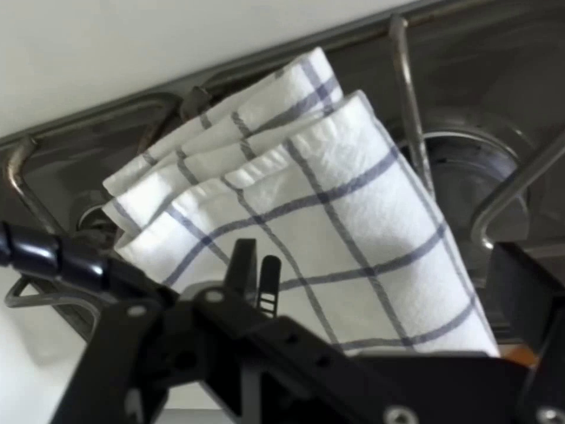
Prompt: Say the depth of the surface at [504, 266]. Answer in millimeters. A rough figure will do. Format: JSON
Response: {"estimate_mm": 148}

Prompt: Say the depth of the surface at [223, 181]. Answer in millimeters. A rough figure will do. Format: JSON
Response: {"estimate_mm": 206}

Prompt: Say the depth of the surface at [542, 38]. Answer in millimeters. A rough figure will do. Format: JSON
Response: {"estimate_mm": 184}

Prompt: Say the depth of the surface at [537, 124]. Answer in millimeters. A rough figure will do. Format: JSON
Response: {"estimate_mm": 206}

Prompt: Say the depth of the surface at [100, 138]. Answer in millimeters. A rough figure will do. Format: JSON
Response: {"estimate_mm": 262}

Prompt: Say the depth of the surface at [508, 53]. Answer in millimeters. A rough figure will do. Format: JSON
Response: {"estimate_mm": 191}

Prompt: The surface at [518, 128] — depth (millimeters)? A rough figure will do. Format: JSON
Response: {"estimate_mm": 210}

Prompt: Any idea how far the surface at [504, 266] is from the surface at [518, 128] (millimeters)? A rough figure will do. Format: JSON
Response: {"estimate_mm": 95}

